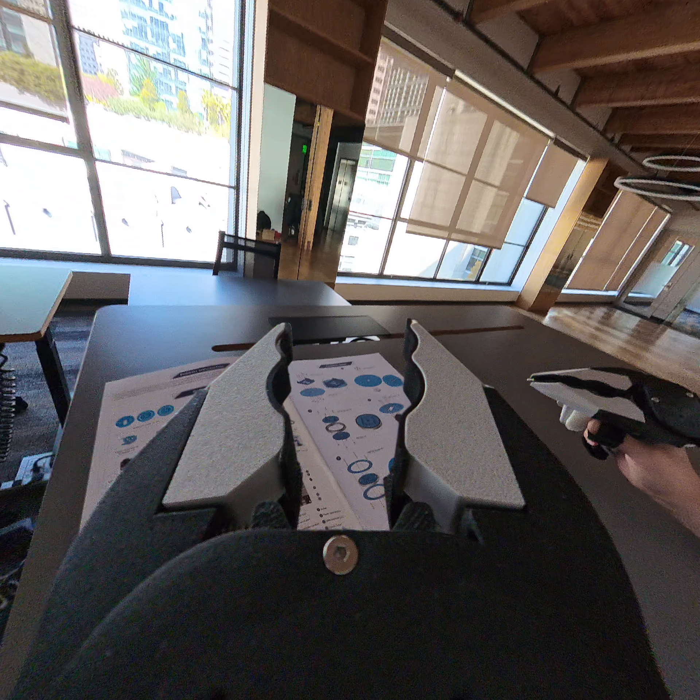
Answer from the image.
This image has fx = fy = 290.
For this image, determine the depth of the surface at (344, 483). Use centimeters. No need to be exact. 30 centimeters
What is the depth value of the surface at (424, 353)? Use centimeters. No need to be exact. 11 centimeters
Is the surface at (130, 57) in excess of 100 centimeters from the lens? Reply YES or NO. YES
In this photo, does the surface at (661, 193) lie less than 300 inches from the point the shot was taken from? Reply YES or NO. YES
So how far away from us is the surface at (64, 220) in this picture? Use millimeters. 2567 millimeters
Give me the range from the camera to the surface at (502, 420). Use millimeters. 80 millimeters
